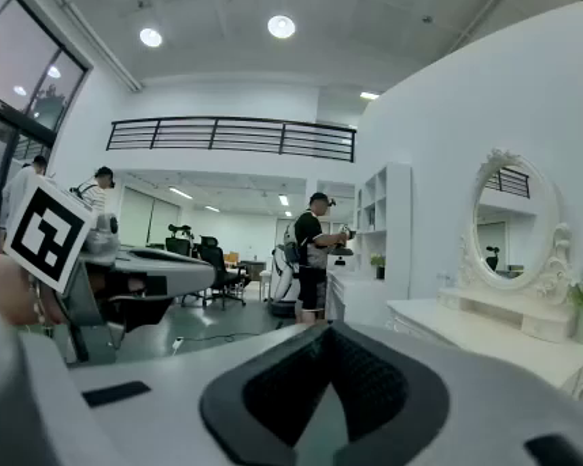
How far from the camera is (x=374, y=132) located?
281.9 cm

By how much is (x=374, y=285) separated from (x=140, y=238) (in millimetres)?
7024

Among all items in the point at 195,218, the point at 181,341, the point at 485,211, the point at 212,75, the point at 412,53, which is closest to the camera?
the point at 485,211

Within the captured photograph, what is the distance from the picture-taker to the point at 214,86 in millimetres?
4468

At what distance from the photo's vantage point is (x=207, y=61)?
12.925ft

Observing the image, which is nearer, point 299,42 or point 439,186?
point 439,186

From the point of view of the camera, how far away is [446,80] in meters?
1.086

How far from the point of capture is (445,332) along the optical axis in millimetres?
612

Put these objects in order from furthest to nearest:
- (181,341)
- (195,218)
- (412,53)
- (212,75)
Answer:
(195,218)
(212,75)
(412,53)
(181,341)

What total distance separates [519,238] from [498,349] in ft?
1.950

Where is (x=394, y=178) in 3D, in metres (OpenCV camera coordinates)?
(0.944, -0.505, 1.694)

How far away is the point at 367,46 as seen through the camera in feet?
11.115

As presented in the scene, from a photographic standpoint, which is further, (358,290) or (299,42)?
(299,42)

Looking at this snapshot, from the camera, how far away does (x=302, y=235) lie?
215.9 cm

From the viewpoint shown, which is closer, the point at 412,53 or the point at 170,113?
the point at 412,53

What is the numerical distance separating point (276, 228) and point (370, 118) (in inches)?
176.75

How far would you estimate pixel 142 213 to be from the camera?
6.116 m

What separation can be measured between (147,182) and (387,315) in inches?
247.79

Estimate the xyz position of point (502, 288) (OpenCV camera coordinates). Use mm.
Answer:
(978, 290, 652)

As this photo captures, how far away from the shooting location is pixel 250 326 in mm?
2518

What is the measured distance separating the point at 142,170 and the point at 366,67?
5.774 metres

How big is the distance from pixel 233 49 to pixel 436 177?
201.64 inches

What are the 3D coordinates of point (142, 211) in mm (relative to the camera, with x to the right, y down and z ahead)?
(-4865, -633, 6116)
